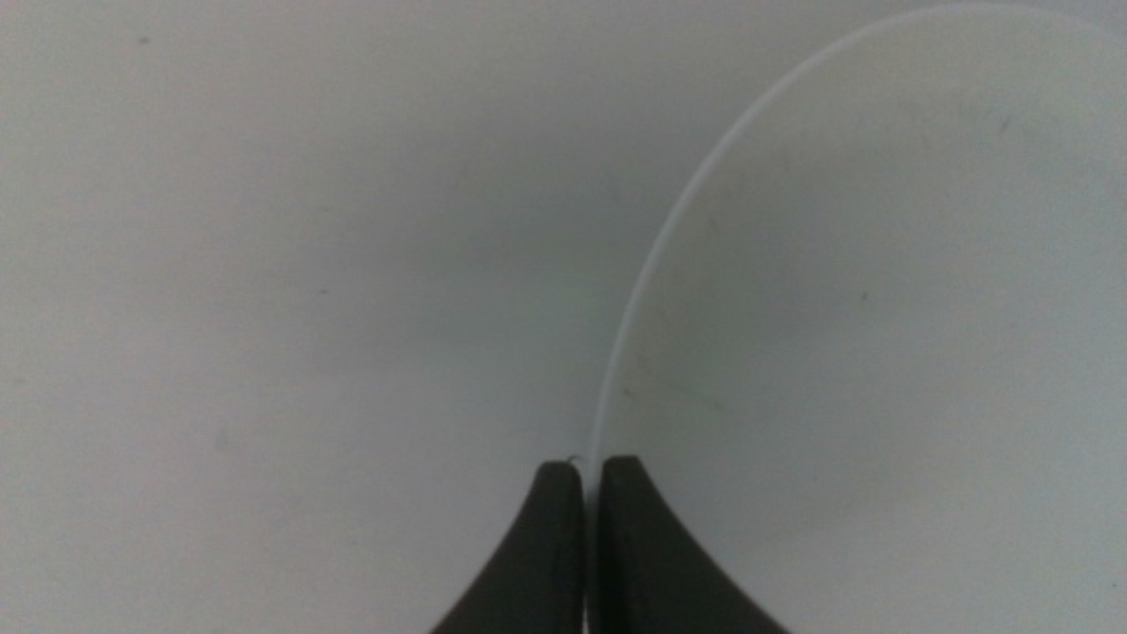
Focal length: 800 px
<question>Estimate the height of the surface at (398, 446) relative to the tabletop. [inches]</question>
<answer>0.0 inches</answer>
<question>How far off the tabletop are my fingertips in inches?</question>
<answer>2.2 inches</answer>
